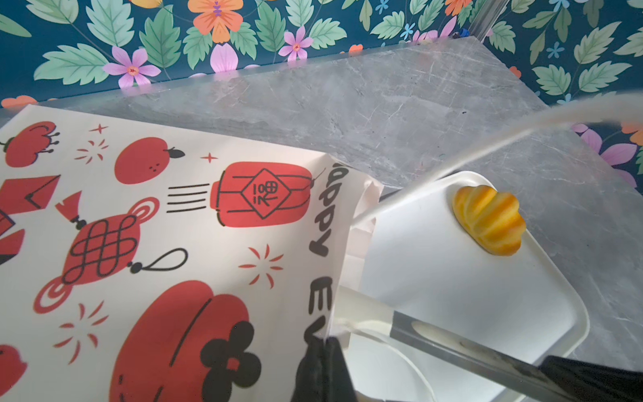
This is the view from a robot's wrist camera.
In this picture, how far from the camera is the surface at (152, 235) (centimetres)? 17.7
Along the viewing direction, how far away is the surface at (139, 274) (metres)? 0.164
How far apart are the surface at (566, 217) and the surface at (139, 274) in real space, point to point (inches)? 20.6
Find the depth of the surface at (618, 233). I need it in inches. 15.6
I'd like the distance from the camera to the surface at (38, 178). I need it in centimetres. 20.6
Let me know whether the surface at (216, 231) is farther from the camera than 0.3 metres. No.
